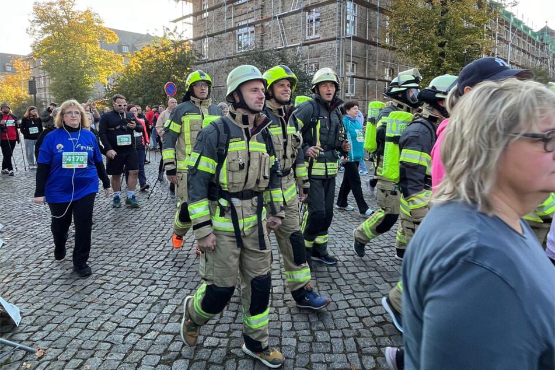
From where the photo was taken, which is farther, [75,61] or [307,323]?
[75,61]

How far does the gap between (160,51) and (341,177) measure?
57.4 feet

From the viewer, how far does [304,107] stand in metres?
4.60

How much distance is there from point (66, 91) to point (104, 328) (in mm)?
36243

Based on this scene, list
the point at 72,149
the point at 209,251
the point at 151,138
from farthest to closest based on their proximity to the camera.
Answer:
the point at 151,138 → the point at 72,149 → the point at 209,251

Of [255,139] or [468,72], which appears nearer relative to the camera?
[468,72]

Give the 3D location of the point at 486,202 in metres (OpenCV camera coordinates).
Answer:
(0.59, 0.05, 1.09)

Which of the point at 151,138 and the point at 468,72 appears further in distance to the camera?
the point at 151,138

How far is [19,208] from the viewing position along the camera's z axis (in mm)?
8188

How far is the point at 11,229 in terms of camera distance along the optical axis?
264 inches

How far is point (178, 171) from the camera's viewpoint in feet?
18.5

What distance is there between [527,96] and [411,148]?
7.80ft

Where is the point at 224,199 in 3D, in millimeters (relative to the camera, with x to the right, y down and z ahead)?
(-400, 109, 2963)

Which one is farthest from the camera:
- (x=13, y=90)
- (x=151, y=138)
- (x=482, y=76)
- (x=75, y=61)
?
(x=13, y=90)

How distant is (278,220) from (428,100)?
1.69 metres

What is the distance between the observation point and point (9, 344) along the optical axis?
10.1 feet

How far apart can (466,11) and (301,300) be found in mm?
19383

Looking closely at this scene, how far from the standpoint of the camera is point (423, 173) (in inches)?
137

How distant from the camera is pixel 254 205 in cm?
304

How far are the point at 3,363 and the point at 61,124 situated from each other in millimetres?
2809

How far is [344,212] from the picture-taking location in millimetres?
7734

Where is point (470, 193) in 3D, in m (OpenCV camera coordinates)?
(0.55, 0.02, 1.12)

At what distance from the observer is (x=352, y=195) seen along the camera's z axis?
9.51 m
